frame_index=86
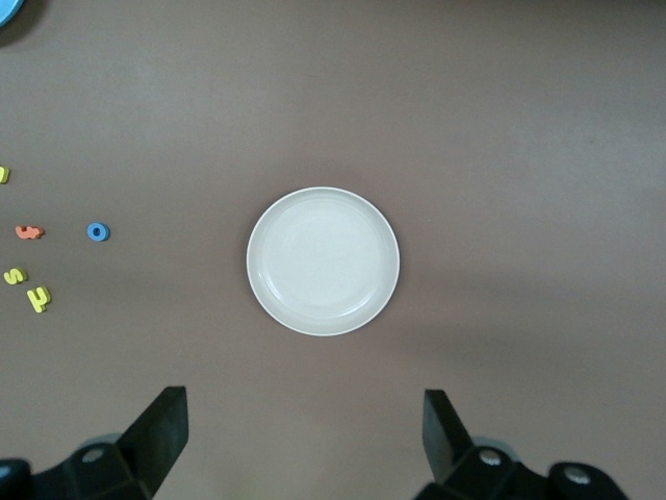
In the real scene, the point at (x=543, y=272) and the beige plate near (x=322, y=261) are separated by 302 millimeters, point to point.
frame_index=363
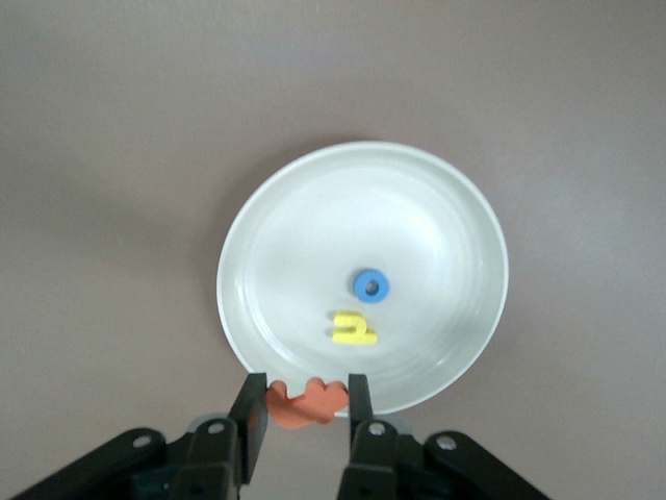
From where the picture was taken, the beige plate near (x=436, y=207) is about 275 millimeters away.
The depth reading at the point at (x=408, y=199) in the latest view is 274 millimeters.
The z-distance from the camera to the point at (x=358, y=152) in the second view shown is 251 millimeters.
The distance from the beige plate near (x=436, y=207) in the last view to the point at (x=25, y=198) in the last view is 273 millimeters.
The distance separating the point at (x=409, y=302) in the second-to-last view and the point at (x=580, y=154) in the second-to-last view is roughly 292 millimeters.
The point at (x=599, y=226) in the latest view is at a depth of 302 millimeters.
